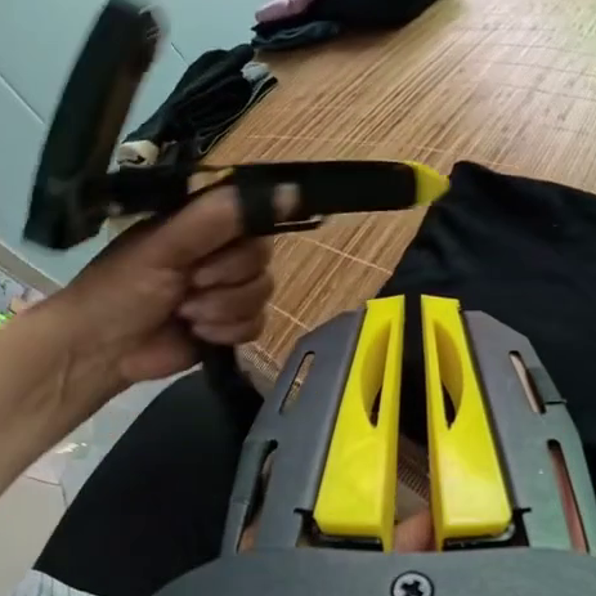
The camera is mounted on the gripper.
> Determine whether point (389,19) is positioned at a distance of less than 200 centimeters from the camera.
yes
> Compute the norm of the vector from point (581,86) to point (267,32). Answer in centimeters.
approximately 110.0 centimeters
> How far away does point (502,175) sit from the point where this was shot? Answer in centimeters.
approximately 29.4 centimeters
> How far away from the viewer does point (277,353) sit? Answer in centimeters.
approximately 38.0 centimeters
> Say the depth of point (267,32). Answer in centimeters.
approximately 109.8 centimeters
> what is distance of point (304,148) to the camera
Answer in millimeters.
approximately 600 millimeters
